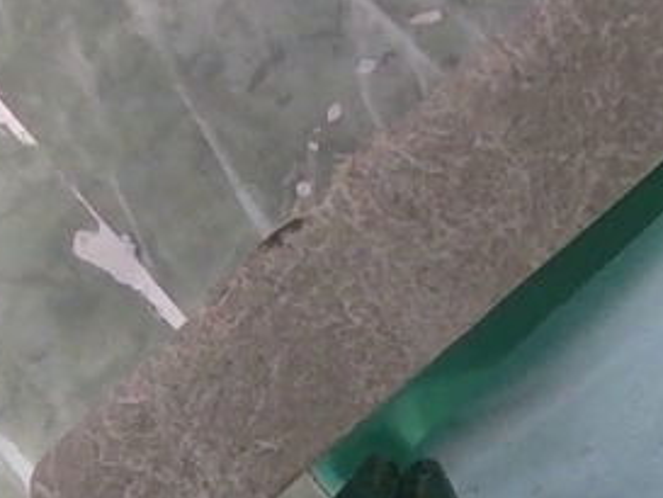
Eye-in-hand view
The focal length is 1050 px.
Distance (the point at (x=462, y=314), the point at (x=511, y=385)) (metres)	0.072
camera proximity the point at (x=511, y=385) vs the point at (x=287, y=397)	point at (x=287, y=397)
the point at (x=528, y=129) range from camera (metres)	0.085
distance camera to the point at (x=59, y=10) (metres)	0.181
